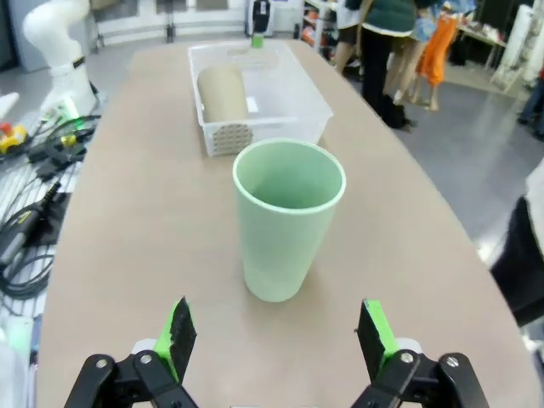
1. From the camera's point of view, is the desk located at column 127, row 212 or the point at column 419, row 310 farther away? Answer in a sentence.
The desk located at column 127, row 212, it's more distant.
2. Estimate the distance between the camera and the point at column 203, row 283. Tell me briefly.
33.4cm from the camera.
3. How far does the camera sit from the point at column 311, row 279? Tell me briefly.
Around 34.9cm.
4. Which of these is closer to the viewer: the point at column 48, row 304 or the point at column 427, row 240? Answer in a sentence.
The point at column 48, row 304 is closer to the camera.
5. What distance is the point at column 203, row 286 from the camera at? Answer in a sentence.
That's 33.1cm.
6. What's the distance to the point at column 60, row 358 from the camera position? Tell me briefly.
25.0cm from the camera.
